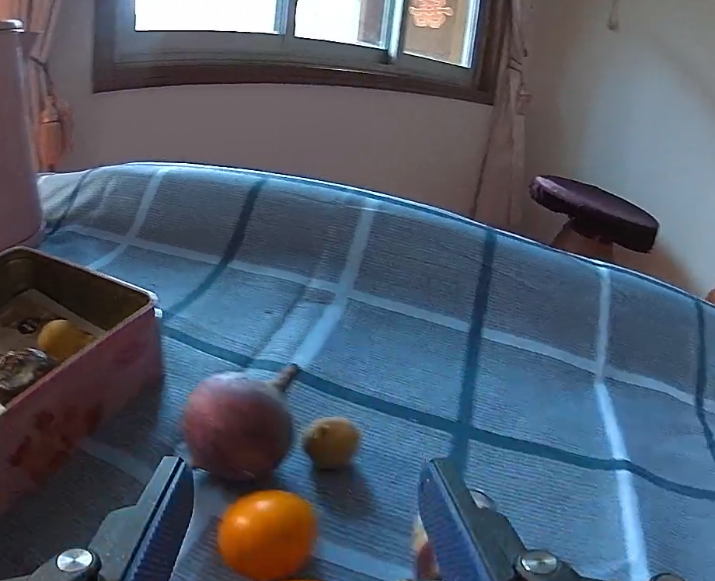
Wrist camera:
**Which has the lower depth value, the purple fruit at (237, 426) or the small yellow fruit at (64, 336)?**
purple fruit

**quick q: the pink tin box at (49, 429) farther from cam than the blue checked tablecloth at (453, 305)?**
No.

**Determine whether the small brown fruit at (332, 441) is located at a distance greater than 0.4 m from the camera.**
No.

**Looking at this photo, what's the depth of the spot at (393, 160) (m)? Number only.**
1.83

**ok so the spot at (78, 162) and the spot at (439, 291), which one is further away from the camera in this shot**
spot at (78, 162)

